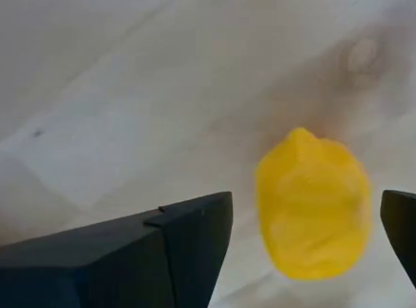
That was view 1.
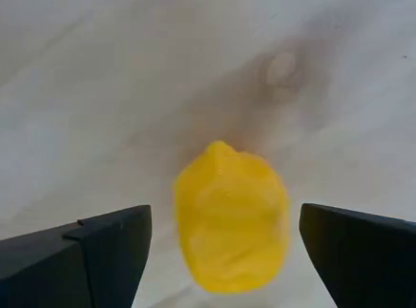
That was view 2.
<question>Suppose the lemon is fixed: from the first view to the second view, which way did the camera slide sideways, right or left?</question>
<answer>Right.</answer>
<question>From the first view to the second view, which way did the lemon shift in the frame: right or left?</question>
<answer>Left.</answer>
